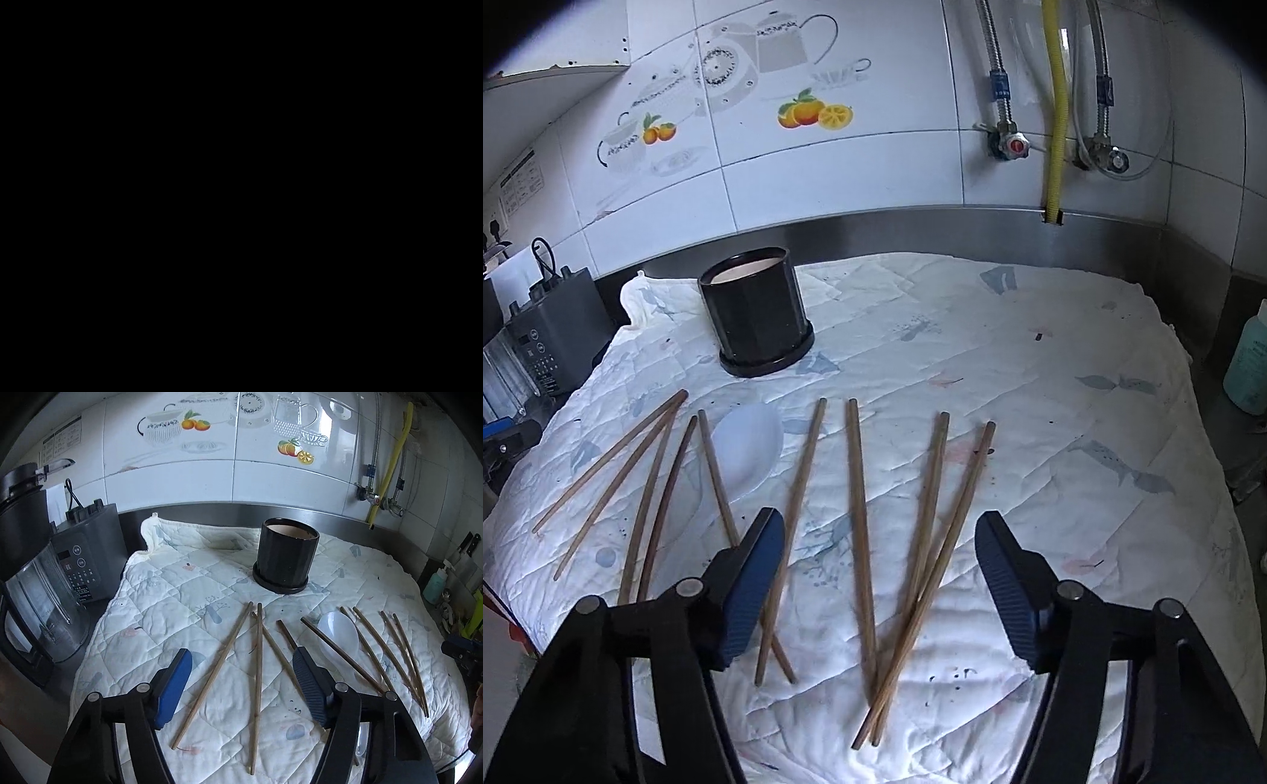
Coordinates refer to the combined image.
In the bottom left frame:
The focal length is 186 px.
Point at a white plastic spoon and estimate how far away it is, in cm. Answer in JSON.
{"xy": [339, 633], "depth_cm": 26.1}
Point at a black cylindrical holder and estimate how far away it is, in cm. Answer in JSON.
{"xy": [285, 555], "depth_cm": 29.1}
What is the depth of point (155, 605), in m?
0.29
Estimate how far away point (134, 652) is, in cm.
21.9
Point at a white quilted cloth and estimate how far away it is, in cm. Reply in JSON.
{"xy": [169, 603], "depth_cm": 29.5}
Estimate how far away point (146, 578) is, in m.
0.34
